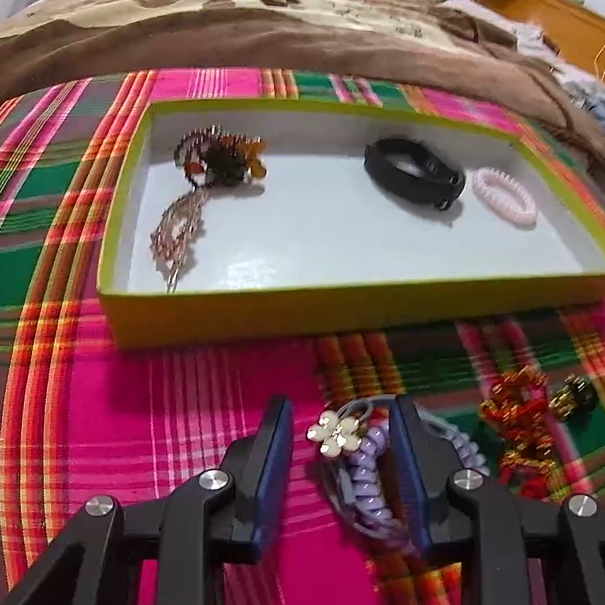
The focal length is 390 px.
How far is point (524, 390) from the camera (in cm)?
14.9
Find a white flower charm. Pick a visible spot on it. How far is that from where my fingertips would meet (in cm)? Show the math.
Where the fingertips would meet: at (343, 407), depth ≈ 13.1 cm
White flower charm: at (336, 436), depth ≈ 11.8 cm
Forward = object depth - fingertip depth = 11.8 - 13.1 = -1.3 cm
Right of the fingertips ≈ -0.2 cm
Down from the fingertips ≈ 0.6 cm
Straight-line distance = √(forward² + right² + down²) = √((-1.3)² + (-0.2)² + 0.6²) = 1.4 cm
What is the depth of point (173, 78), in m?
0.275
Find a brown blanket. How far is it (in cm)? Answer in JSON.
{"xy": [119, 24], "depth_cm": 47.2}
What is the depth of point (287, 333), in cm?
14.7
